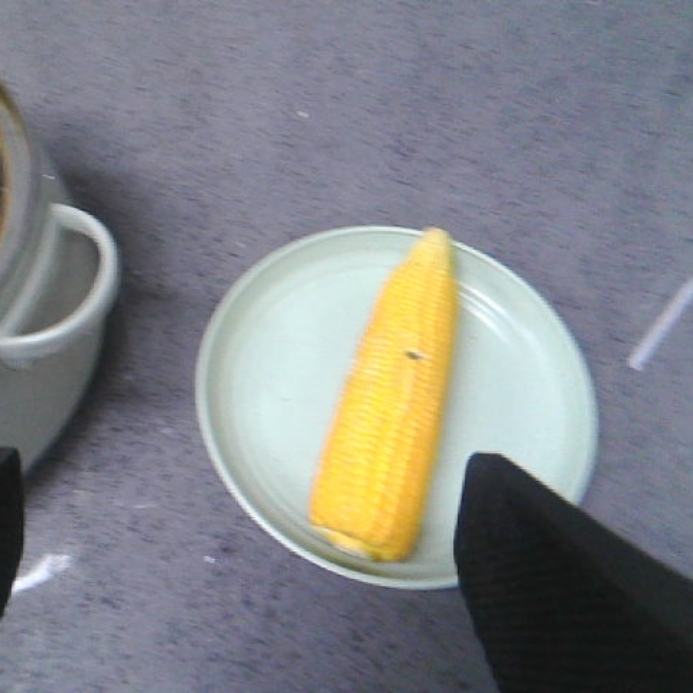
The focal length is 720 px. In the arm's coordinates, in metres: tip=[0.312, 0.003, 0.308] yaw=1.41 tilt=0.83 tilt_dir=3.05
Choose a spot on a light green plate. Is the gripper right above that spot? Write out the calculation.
Light green plate: pixel (283, 332)
Where the gripper would land: (274, 620)
Offset right in the image ≈ 0.007 m
Offset up in the image ≈ 0.147 m
Image right, in the arm's axes = (cos(yaw), sin(yaw)) = (cos(1.41), sin(1.41)) = (0.160, 0.987)
Image up, in the arm's axes = (-sin(yaw), cos(yaw)) = (-0.987, 0.160)
Move = offset right × image right + offset up × image up = 0.007 × (0.160, 0.987) + 0.147 × (-0.987, 0.160) = (-0.144, 0.030) m
Goal = tip + move = (0.312, 0.003) + (-0.144, 0.030) = (0.168, 0.033) m
Length of the move = √((-0.144)² + 0.030²) = 0.147 m
Lined up (within 0.02 m)? 0.147 ≥ 0.02, so no
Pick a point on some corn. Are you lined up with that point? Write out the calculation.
Corn: pixel (370, 490)
Where the gripper would land: (274, 620)
Offset right in the image ≈ 0.044 m
Offset up in the image ≈ 0.050 m
Image right, in the arm's axes = (cos(yaw), sin(yaw)) = (cos(1.41), sin(1.41)) = (0.160, 0.987)
Image up, in the arm's axes = (-sin(yaw), cos(yaw)) = (-0.987, 0.160)
Move = offset right × image right + offset up × image up = 0.044 × (0.160, 0.987) + 0.050 × (-0.987, 0.160) = (-0.042, 0.051) m
Goal = tip + move = (0.312, 0.003) + (-0.042, 0.051) = (0.270, 0.054) m
Length of the move = √((-0.042)² + 0.051²) = 0.066 m
Lined up (within 0.02 m)? 0.066 ≥ 0.02, so no
